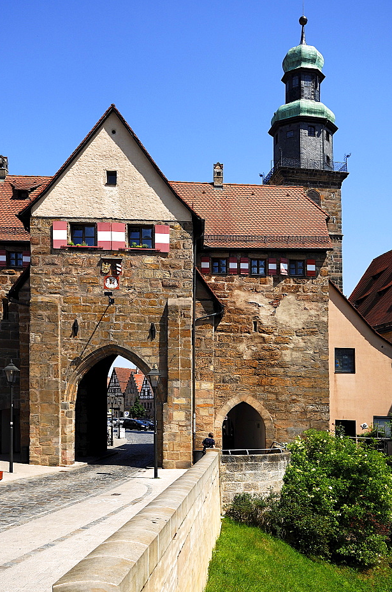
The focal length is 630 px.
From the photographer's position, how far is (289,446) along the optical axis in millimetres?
20771

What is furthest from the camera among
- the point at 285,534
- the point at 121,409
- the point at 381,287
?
the point at 121,409

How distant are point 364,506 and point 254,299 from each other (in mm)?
8588

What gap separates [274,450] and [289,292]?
19.9 feet

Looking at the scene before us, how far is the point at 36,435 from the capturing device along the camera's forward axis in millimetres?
18719

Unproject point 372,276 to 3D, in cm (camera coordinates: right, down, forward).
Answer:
(1114, -125, 4008)

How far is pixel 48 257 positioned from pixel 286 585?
1130cm

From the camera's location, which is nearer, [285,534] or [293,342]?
[285,534]

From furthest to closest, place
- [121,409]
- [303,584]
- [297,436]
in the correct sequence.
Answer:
[121,409], [297,436], [303,584]

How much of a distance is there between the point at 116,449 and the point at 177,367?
38.8 feet

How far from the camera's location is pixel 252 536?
16.7 metres

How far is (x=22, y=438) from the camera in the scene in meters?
19.5

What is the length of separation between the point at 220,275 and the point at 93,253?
22.4 ft

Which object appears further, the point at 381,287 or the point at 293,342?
the point at 381,287

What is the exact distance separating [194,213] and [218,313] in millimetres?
4925

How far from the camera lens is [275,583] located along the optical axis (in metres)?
14.3

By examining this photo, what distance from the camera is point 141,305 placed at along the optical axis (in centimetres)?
1940

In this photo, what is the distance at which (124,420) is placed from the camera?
60732mm

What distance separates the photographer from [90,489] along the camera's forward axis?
1423cm

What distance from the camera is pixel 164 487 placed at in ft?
48.4

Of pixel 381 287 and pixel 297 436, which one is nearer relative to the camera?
pixel 297 436

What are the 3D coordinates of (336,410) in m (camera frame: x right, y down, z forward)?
(5.72, 4.65, 25.85)

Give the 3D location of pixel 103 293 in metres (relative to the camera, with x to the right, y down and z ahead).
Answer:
(-2.82, -0.08, 19.35)
